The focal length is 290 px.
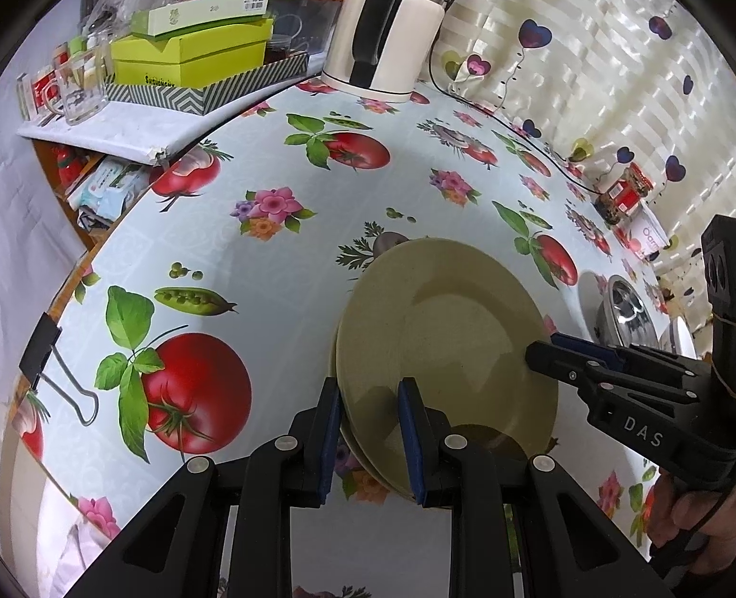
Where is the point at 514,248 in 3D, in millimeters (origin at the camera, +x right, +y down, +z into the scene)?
(140, -49, 254)

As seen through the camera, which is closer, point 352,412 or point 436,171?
point 352,412

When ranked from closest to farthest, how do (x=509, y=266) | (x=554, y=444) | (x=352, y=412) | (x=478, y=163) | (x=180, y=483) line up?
(x=180, y=483), (x=352, y=412), (x=554, y=444), (x=509, y=266), (x=478, y=163)

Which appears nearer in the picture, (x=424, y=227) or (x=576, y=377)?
(x=576, y=377)

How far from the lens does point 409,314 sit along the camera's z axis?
5.70 inches

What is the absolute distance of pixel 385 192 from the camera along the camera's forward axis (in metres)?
0.239

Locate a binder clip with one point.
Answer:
[45, 354]

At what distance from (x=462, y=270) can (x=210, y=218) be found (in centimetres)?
17.3

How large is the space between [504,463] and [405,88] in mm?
452

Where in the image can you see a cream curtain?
[607, 64]

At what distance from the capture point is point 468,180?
11.41 inches

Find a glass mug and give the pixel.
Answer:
(79, 92)

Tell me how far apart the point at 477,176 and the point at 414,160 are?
8.1 cm

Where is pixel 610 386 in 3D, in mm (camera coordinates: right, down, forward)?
(106, 36, 91)

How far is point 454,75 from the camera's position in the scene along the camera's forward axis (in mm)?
430

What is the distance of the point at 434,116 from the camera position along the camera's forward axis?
1.218 ft

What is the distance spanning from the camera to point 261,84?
0.298m

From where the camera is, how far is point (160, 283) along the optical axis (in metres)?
0.151

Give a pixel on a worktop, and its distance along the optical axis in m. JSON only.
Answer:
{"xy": [284, 150], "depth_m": 0.237}

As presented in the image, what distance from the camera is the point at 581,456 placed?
16.7 cm
